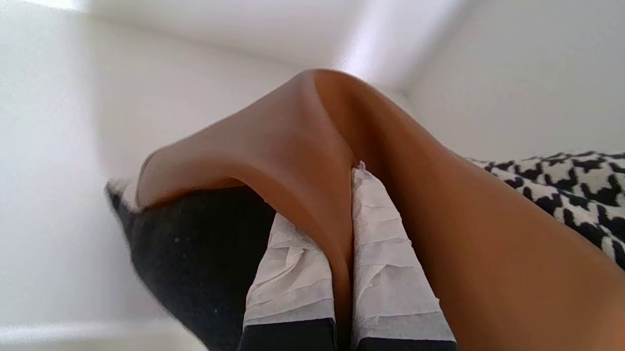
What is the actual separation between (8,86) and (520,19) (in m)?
0.699

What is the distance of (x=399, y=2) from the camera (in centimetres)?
70.4

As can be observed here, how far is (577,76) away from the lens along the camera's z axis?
0.556 m

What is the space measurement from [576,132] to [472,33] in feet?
0.863

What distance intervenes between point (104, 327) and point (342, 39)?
0.582 meters

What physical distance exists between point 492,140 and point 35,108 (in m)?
0.629

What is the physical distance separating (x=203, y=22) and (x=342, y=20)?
0.745ft

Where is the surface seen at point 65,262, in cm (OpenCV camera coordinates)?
(-23.4, 8.2, 37.6)

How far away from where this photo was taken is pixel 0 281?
13.39 inches

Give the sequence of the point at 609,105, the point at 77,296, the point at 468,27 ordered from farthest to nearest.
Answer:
the point at 468,27 > the point at 609,105 > the point at 77,296

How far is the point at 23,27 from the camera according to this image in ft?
1.720

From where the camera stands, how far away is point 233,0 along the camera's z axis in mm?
625

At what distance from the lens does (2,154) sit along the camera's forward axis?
1.374ft

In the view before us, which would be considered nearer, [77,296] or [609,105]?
[77,296]

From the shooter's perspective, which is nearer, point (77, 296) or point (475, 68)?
point (77, 296)

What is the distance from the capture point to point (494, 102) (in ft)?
2.182

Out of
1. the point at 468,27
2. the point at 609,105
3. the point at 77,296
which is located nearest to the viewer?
the point at 77,296

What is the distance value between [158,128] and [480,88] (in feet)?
1.646

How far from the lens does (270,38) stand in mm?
694

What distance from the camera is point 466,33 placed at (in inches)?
28.89

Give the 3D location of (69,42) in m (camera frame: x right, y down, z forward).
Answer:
(-0.325, -0.177, 0.545)

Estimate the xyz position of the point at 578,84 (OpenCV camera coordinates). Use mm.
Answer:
(340, -116, 554)
